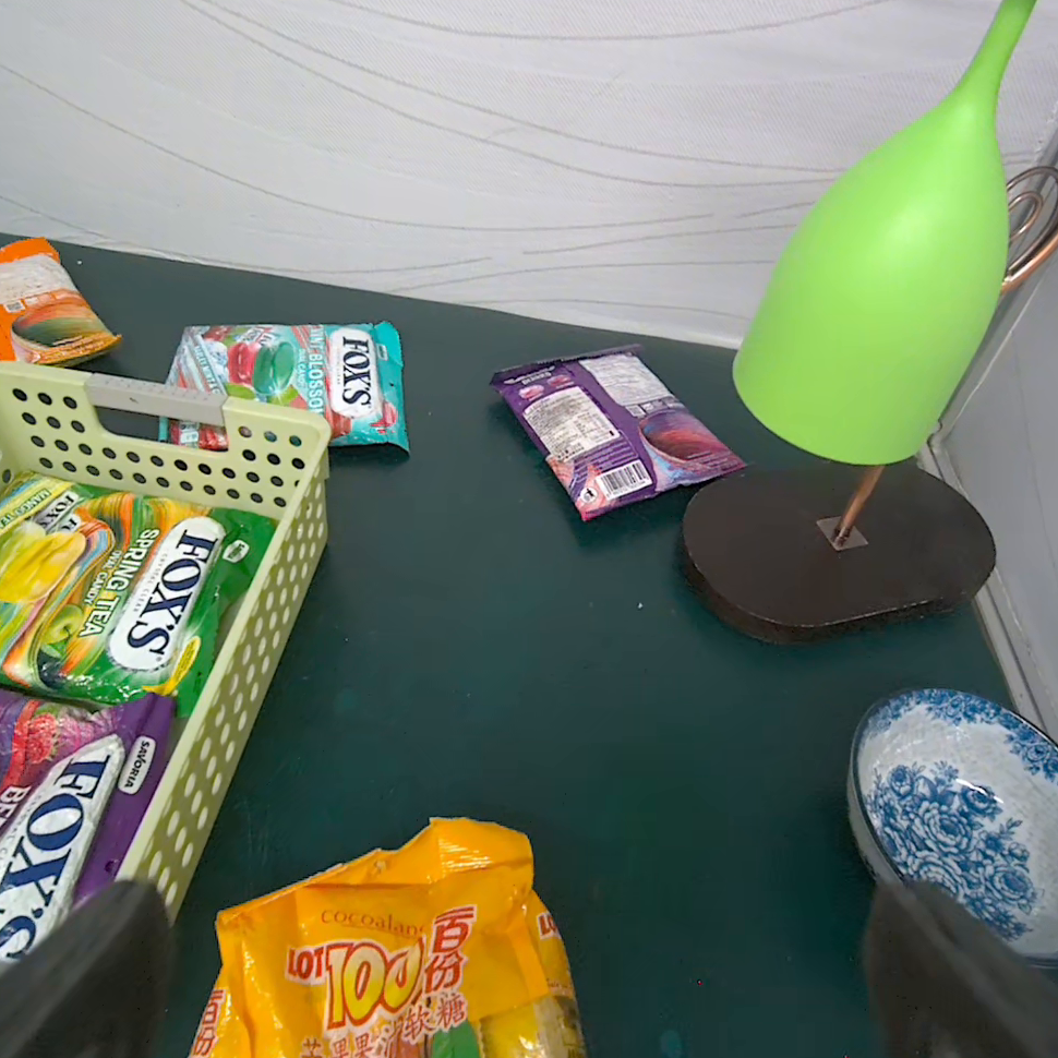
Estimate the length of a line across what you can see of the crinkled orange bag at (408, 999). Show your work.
Actual span ≈ 13.0 cm
Opposite edges: (209, 999), (574, 999)
Apparent span = 574 - 209 = 365 px
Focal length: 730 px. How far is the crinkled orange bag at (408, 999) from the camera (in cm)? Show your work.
Depth = focal length · actual span / apparent span = 730 · 13.0 / 365 = 26.0 cm
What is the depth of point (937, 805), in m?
0.37
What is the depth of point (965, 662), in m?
0.46
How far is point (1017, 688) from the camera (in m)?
0.46
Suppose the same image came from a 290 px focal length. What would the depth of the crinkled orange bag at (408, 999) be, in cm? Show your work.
Depth = focal length · actual span / apparent span = 290 · 13.0 / 365 = 10.3 cm
